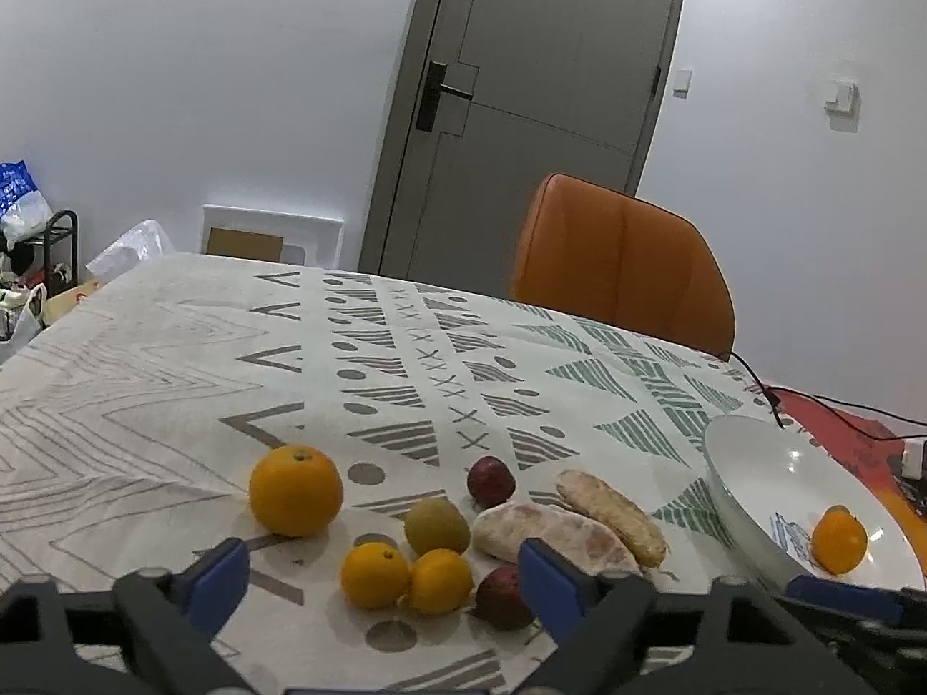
The physical width of the small orange seen at (x=293, y=486) comes out to 0.037 m.
The distance from the yellow-green fruit seen at (x=433, y=525) to the dark red fruit seen at (x=488, y=480) is 0.049 m.
Checking the dark red fruit seen at (x=488, y=480) against the small orange seen at (x=293, y=486), the farther from the camera turns out to be the dark red fruit.
The yellow-green fruit seen at (x=433, y=525) lies at roughly 0.210 m from the camera.
